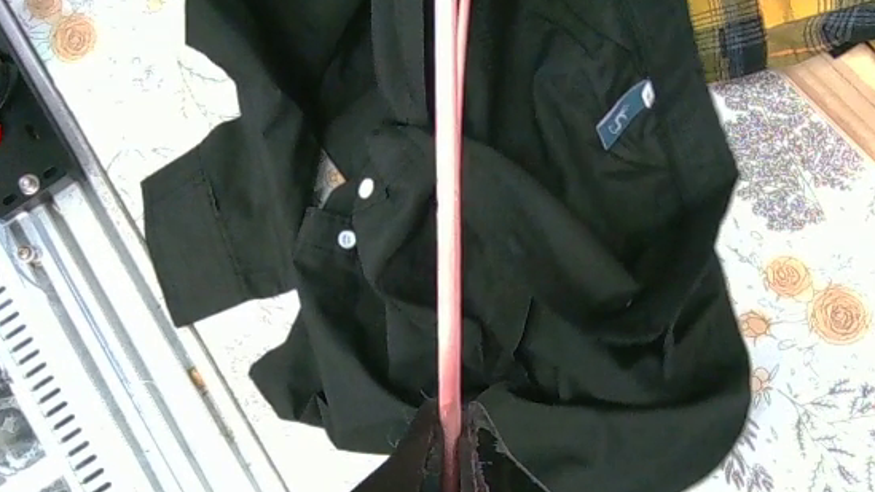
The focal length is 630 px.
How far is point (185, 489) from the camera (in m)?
0.423
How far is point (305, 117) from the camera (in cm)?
38.8
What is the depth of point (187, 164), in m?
0.441
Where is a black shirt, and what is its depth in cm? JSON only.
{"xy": [604, 360], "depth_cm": 32.4}
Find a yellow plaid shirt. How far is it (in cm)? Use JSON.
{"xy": [772, 2], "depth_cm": 36.3}
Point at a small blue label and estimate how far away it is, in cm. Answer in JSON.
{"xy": [636, 99], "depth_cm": 32.1}
